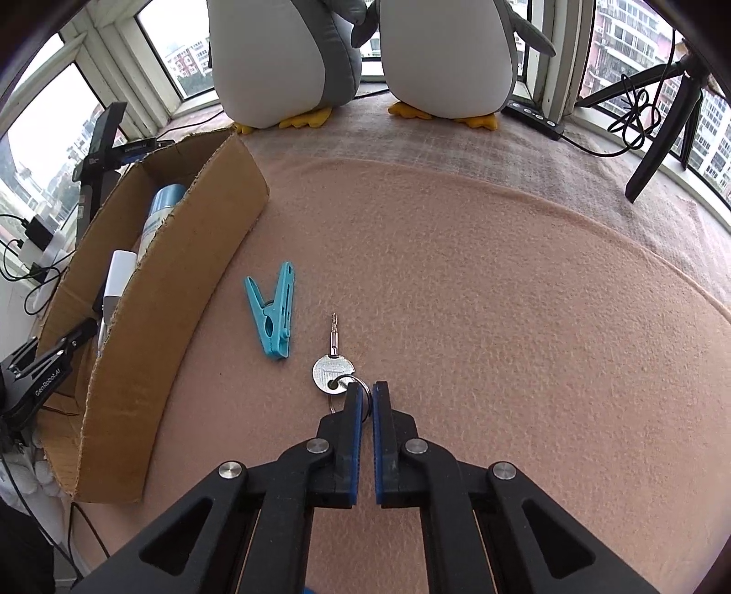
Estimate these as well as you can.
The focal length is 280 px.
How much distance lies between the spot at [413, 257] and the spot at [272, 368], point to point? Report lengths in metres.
~0.100 metres

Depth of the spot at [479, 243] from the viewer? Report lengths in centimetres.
~15.4 centimetres

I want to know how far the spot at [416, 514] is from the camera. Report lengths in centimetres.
~10.7 centimetres

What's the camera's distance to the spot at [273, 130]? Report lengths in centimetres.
~25.2 centimetres

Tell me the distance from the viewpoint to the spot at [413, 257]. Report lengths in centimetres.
~15.7 centimetres

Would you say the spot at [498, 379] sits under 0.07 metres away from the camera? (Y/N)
N

